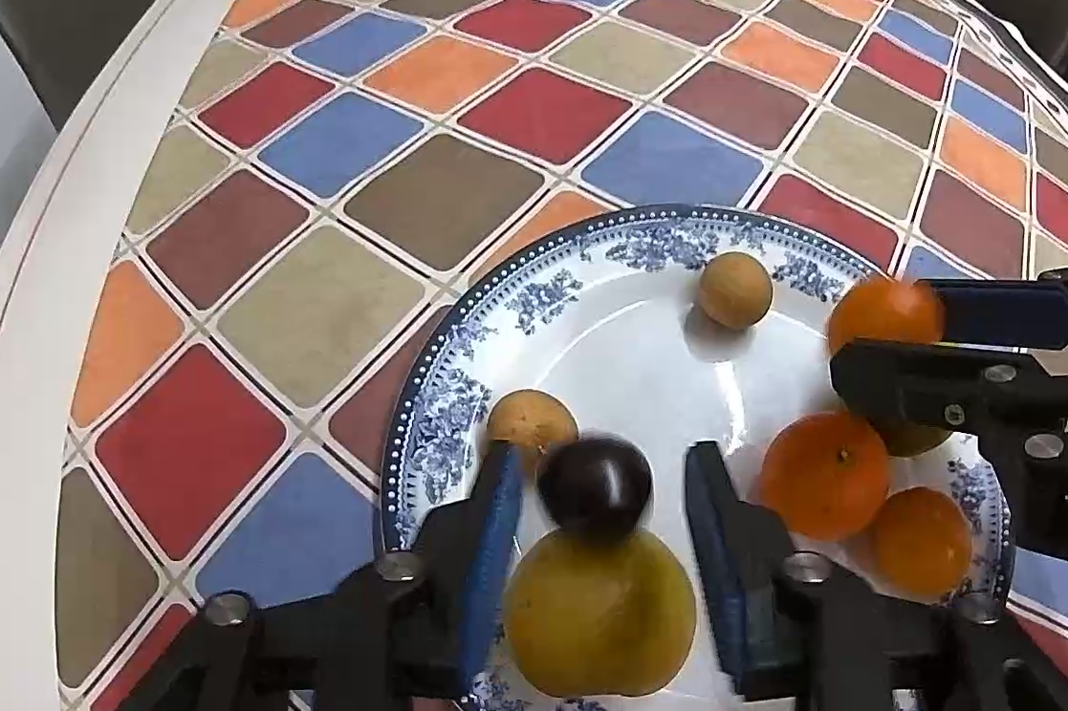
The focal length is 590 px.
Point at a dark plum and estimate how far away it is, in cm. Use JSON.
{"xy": [596, 484], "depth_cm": 10.7}
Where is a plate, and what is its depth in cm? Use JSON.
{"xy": [456, 349], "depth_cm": 19.4}
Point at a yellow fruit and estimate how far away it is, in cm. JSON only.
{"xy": [599, 615], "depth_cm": 12.0}
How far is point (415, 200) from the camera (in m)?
0.250
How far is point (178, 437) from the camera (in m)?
0.176
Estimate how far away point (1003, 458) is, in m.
0.082
